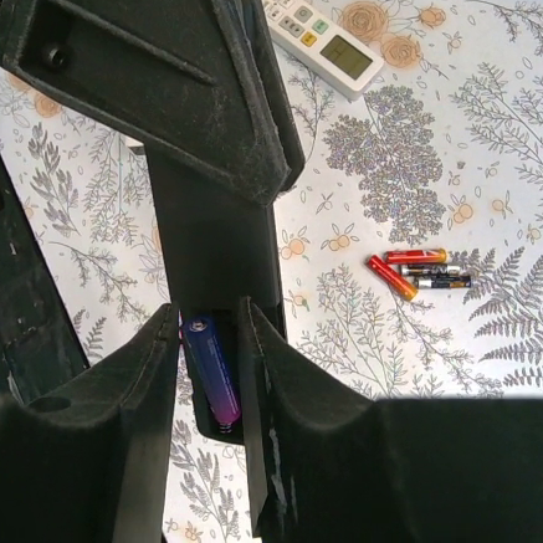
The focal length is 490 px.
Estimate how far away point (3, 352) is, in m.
0.420
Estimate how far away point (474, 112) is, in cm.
38.4
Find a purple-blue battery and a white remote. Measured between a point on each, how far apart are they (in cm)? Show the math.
Purple-blue battery: at (203, 344), depth ≈ 16.0 cm
White remote: at (302, 30), depth ≈ 39.4 cm
Difference in the image plane ≈ 22.3 cm
Depth difference = 39.4 - 16.0 = 23.4 cm
Straight-line distance = √(difference in the image plane² + depth difference²) = √(22.3² + 23.4²) = 32.3 cm
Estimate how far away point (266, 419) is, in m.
0.081
